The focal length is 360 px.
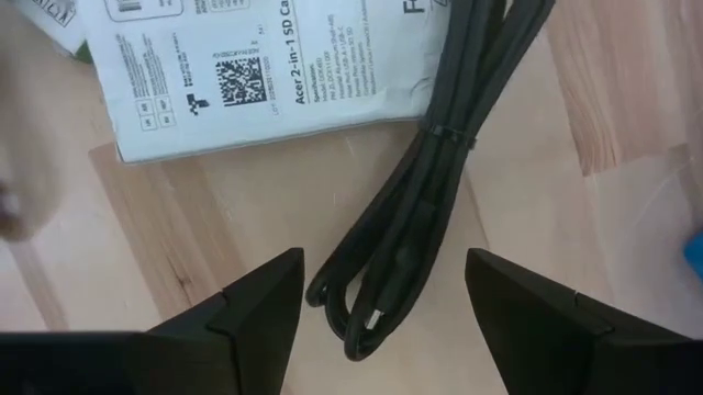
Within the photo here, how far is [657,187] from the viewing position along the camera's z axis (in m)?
0.14

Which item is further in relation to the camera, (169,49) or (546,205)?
(546,205)

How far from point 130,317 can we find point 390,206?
0.370 feet

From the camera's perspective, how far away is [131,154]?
0.349 feet

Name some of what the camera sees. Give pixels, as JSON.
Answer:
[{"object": "black cord", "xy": [423, 198]}]

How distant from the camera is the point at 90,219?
135 millimetres

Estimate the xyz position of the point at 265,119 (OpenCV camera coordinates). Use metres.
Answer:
(-0.027, -0.025, 0.109)

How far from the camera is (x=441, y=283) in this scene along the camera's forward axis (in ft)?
0.47

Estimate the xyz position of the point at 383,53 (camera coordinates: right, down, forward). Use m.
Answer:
(0.010, -0.046, 0.111)

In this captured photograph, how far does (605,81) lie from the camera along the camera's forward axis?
135 millimetres

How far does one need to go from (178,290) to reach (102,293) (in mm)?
30

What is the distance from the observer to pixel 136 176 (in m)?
0.13

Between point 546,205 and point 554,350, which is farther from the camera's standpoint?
point 546,205

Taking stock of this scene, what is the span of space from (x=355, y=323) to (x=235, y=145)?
6.8 cm

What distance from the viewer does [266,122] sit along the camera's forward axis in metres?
0.11

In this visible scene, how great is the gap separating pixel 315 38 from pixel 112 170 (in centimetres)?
9.1

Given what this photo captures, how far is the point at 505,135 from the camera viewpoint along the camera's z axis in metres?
0.14

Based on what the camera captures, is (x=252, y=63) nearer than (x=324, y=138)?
Yes
